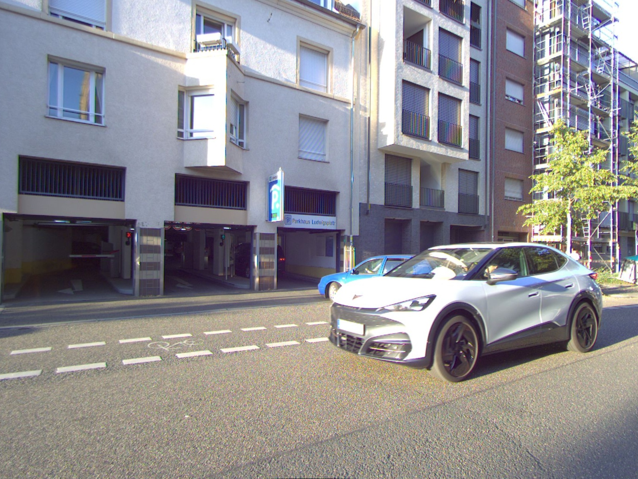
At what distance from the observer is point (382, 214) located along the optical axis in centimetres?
1799

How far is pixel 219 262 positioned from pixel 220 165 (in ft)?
21.0

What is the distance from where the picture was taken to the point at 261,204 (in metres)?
14.2

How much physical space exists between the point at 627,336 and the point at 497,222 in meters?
16.6

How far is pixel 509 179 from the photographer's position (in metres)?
23.4

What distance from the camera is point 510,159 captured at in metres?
23.2

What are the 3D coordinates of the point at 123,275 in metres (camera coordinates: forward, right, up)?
(15.87, -7.96, -1.41)

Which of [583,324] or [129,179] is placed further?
[129,179]

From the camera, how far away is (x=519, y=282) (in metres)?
5.21

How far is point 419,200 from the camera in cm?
2094

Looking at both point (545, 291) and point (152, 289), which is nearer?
point (545, 291)

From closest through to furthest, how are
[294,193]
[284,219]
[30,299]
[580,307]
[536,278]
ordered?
1. [536,278]
2. [580,307]
3. [30,299]
4. [284,219]
5. [294,193]

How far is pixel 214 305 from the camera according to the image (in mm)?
10374

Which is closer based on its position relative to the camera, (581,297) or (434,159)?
(581,297)

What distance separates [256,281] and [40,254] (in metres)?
12.8

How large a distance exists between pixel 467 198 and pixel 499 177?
9.83ft

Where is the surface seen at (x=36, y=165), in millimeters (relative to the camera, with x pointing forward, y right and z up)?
(11800, -8566, 2157)

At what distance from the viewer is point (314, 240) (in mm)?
18553

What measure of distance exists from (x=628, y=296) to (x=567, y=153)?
5.60 m

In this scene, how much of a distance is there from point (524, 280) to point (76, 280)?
51.4 feet

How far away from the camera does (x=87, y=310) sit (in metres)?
9.21

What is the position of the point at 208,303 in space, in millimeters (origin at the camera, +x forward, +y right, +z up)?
(10584, -3000, -1656)

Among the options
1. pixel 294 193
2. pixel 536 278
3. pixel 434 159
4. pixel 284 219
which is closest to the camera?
pixel 536 278
